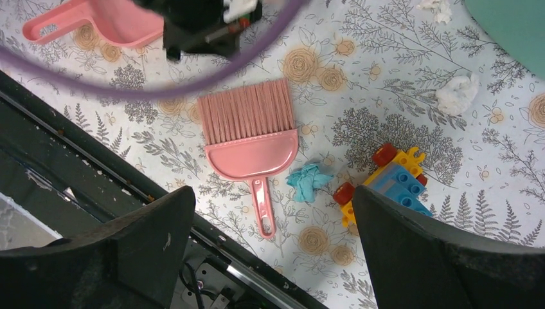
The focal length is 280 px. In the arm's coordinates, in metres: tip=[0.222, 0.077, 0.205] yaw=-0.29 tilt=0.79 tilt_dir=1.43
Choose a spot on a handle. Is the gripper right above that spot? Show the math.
Handle: pixel (258, 183)
Spot straight below the gripper: (299, 157)
Gap right in the picture ≈ -0.053 m
Gap up in the picture ≈ -0.033 m
Picture right, in the arm's axes = (cos(yaw), sin(yaw)) = (cos(-0.29), sin(-0.29)) = (0.958, -0.286)
Picture up, in the arm's axes = (-sin(yaw), cos(yaw)) = (0.286, 0.958)
Move = gap right × picture right + gap up × picture up = -0.053 × (0.958, -0.286) + (-0.033) × (0.286, 0.958) = (-0.060, -0.016) m
Target = tip + move = (0.222, 0.077) + (-0.060, -0.016) = (0.162, 0.061) m
Length of the move = √((-0.060)² + (-0.016)²) = 0.062 m
Lined up (within 0.02 m)? 0.062 ≥ 0.02, so no
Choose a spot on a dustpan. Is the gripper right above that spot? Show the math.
Dustpan: pixel (127, 26)
Spot straight below the gripper: (299, 157)
Gap right in the picture ≈ -0.223 m
Gap up in the picture ≈ 0.171 m
Picture right, in the arm's axes = (cos(yaw), sin(yaw)) = (cos(-0.29), sin(-0.29)) = (0.958, -0.286)
Picture up, in the arm's axes = (-sin(yaw), cos(yaw)) = (0.286, 0.958)
Move = gap right × picture right + gap up × picture up = -0.223 × (0.958, -0.286) + 0.171 × (0.286, 0.958) = (-0.165, 0.228) m
Target = tip + move = (0.222, 0.077) + (-0.165, 0.228) = (0.057, 0.305) m
Length of the move = √((-0.165)² + 0.228²) = 0.281 m
Lined up (within 0.02 m)? 0.281 ≥ 0.02, so no
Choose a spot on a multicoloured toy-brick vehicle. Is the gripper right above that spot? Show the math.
Multicoloured toy-brick vehicle: pixel (398, 180)
Spot straight below the gripper: (299, 157)
Gap right in the picture ≈ 0.101 m
Gap up in the picture ≈ -0.016 m
Picture right, in the arm's axes = (cos(yaw), sin(yaw)) = (cos(-0.29), sin(-0.29)) = (0.958, -0.286)
Picture up, in the arm's axes = (-sin(yaw), cos(yaw)) = (0.286, 0.958)
Move = gap right × picture right + gap up × picture up = 0.101 × (0.958, -0.286) + (-0.016) × (0.286, 0.958) = (0.092, -0.044) m
Target = tip + move = (0.222, 0.077) + (0.092, -0.044) = (0.314, 0.033) m
Length of the move = √(0.092² + (-0.044)²) = 0.102 m
Lined up (within 0.02 m)? 0.102 ≥ 0.02, so no
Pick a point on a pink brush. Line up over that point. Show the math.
Pink brush: pixel (247, 112)
Spot straight below the gripper: (299, 157)
Gap right in the picture ≈ -0.064 m
Gap up in the picture ≈ 0.056 m
Picture right, in the arm's axes = (cos(yaw), sin(yaw)) = (cos(-0.29), sin(-0.29)) = (0.958, -0.286)
Picture up, in the arm's axes = (-sin(yaw), cos(yaw)) = (0.286, 0.958)
Move = gap right × picture right + gap up × picture up = -0.064 × (0.958, -0.286) + 0.056 × (0.286, 0.958) = (-0.045, 0.072) m
Target = tip + move = (0.222, 0.077) + (-0.045, 0.072) = (0.177, 0.149) m
Length of the move = √((-0.045)² + 0.072²) = 0.085 m
Lined up already (within 0.02 m)? 0.085 ≥ 0.02, so no
